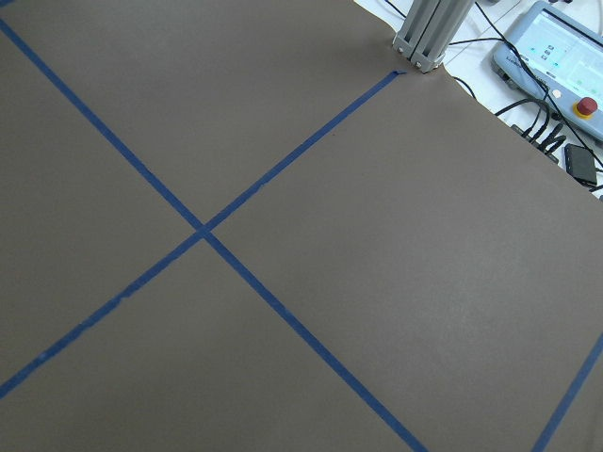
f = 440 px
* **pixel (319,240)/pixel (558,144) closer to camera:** pixel (319,240)
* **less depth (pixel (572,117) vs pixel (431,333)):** pixel (431,333)
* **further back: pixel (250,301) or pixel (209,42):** pixel (209,42)
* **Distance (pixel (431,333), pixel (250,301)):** 193 millimeters
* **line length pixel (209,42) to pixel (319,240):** 304 millimeters
